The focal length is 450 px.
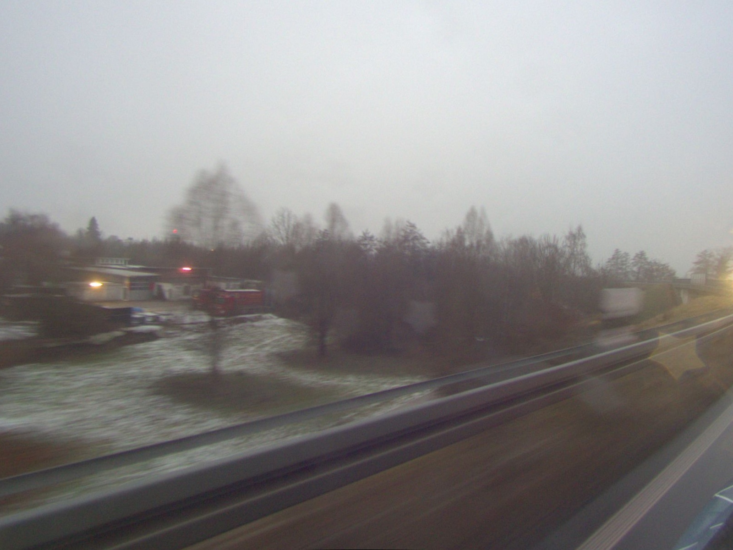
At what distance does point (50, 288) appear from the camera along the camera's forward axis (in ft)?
128

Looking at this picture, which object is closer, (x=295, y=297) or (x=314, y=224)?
(x=314, y=224)

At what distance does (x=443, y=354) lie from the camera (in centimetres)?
1910

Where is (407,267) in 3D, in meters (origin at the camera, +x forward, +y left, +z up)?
(60.87, -5.55, 0.90)

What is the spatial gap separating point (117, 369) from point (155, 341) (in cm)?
1157

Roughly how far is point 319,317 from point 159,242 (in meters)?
17.6

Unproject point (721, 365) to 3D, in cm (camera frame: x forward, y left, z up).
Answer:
(785, -610, -148)

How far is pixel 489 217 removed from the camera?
49.7 metres

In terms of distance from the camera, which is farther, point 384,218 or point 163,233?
point 384,218

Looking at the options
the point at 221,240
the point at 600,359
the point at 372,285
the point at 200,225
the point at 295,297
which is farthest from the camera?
the point at 372,285

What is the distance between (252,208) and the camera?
34288 mm

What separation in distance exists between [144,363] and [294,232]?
59.1ft

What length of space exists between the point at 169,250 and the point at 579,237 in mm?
44714

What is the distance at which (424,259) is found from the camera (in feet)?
197

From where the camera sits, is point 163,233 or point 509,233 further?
point 509,233

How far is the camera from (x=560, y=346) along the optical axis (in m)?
20.5

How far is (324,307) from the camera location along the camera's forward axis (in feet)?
149

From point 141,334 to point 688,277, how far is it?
84.9 m

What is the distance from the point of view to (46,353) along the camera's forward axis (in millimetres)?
37525

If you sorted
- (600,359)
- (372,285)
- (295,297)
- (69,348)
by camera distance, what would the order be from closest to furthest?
(600,359)
(69,348)
(295,297)
(372,285)

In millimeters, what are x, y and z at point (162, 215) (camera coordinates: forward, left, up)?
(32551, 14648, 4090)

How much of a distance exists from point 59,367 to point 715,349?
41.1m

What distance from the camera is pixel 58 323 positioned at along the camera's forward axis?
39290 mm
